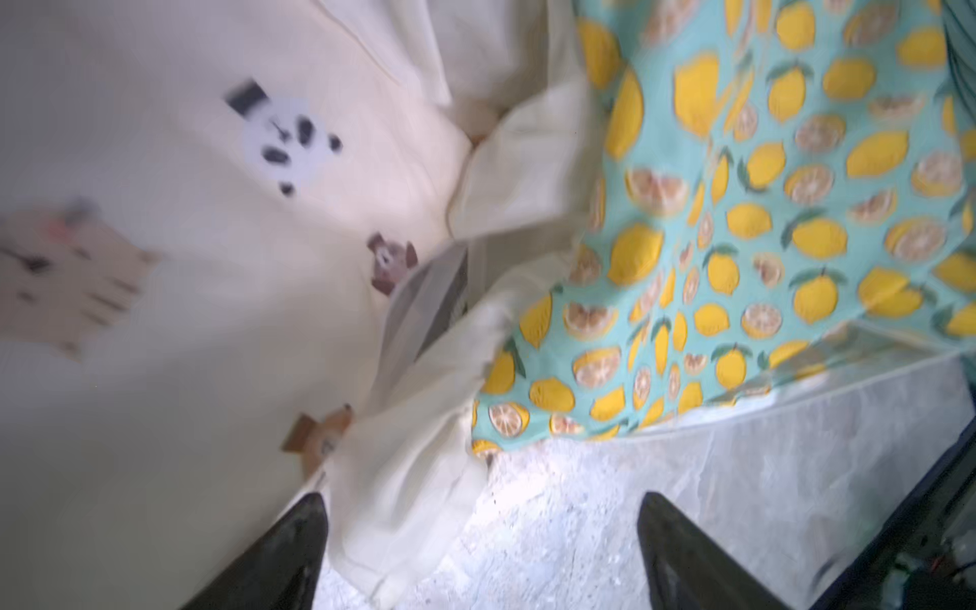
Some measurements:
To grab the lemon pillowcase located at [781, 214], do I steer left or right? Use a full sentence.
The lemon pillowcase located at [781, 214] lies to the gripper's right.
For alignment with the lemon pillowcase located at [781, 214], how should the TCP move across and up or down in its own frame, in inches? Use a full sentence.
Aligning the claw with the lemon pillowcase located at [781, 214] in the gripper frame takes 6.0 inches right and 1.9 inches up.
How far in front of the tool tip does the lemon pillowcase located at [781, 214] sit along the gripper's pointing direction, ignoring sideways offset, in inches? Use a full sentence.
The forward distance from the fingertips along the tool axis to the lemon pillowcase located at [781, 214] is 4.4 inches.
